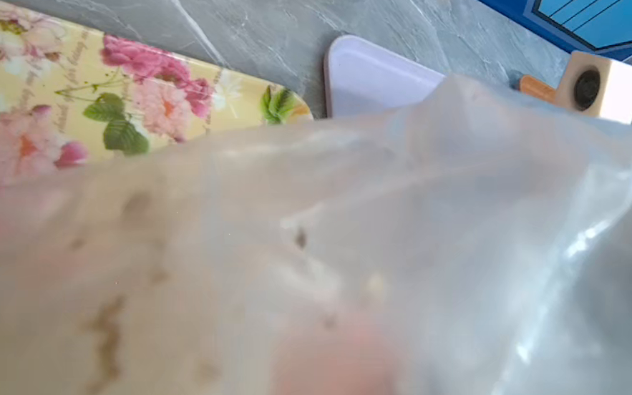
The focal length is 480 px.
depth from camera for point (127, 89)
approximately 27.2 centimetres

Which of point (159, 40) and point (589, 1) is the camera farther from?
point (589, 1)

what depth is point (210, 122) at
approximately 29.1 centimetres

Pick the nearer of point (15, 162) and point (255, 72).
point (15, 162)

